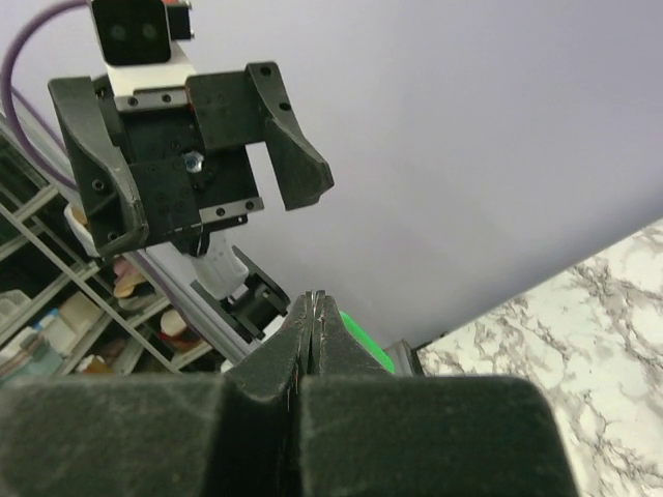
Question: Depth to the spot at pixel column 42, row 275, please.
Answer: Roughly 2491 millimeters.

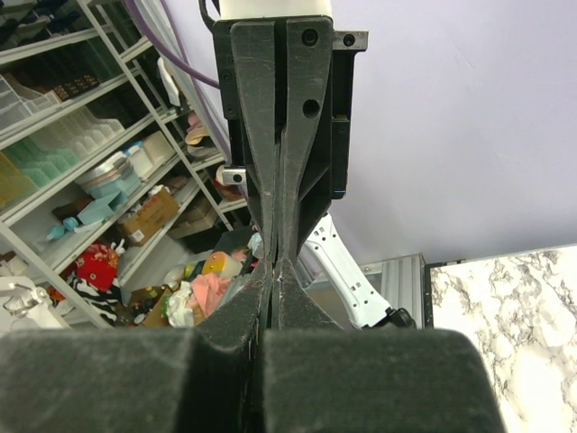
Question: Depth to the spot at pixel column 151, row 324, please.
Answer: Roughly 2097 millimeters.

